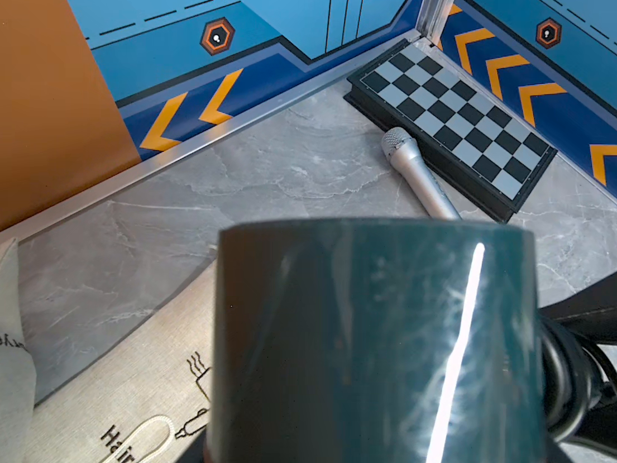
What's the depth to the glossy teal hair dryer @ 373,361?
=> approx. 57 millimeters
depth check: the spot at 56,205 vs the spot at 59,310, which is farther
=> the spot at 56,205
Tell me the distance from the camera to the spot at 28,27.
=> approx. 365 millimeters
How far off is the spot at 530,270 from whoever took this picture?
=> approx. 66 millimeters
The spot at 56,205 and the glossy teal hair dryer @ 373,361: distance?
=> approx. 541 millimeters
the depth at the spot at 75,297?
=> approx. 441 millimeters
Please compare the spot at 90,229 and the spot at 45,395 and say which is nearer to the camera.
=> the spot at 45,395
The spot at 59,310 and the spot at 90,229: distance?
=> approx. 87 millimeters
